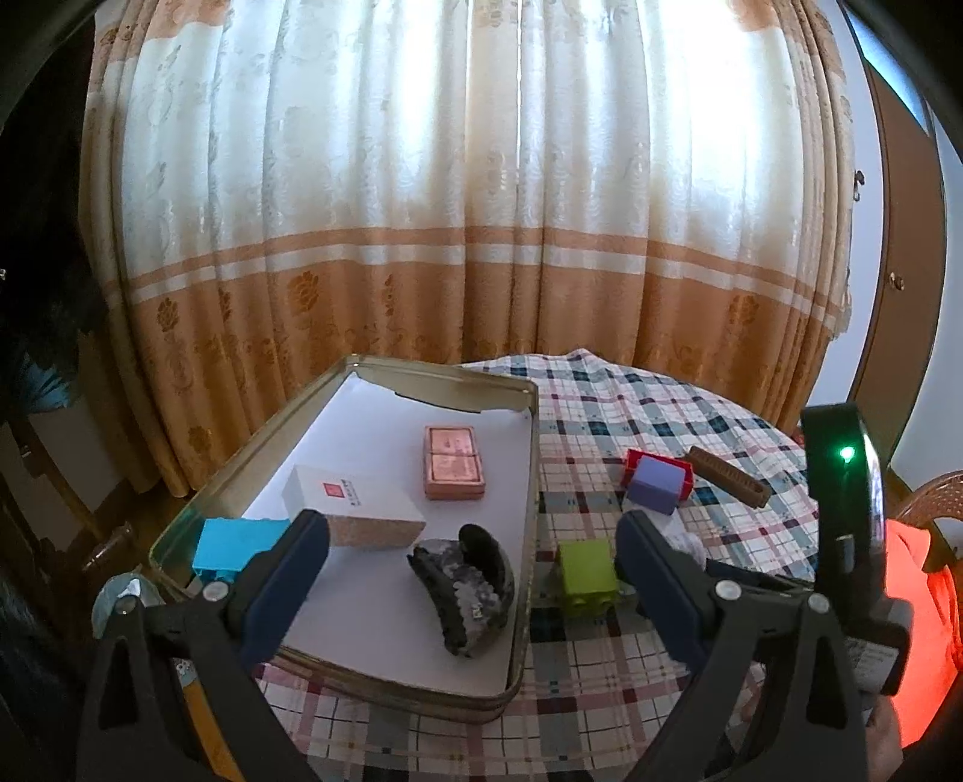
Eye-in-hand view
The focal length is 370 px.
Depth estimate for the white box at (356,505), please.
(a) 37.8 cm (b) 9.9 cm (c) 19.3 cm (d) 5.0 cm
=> c
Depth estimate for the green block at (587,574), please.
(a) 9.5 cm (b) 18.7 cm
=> b
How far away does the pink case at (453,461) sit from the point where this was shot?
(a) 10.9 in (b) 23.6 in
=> a
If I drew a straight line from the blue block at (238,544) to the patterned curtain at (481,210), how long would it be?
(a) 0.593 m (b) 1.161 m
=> a
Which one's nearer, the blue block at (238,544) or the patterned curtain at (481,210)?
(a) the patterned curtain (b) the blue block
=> b
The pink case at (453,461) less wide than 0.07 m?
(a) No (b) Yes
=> b
